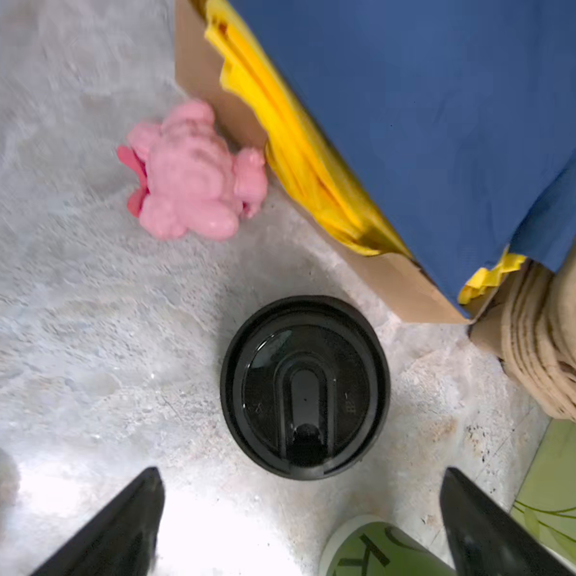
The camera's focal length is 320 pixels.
> If a spotlight crossed the photo starting at the right edge, would it light the pink toy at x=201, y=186 before or after lighting the centre?
1: after 2: before
1: after
> Sweeping your gaze from the left side of the picture, which of the black lid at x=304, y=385 or the pink toy would you notice earlier?
1: the pink toy 2: the black lid
1: the pink toy
> Pushing a blind up over this picture from the bottom, which disappears first: the pink toy or the black lid?
1: the pink toy 2: the black lid
2: the black lid
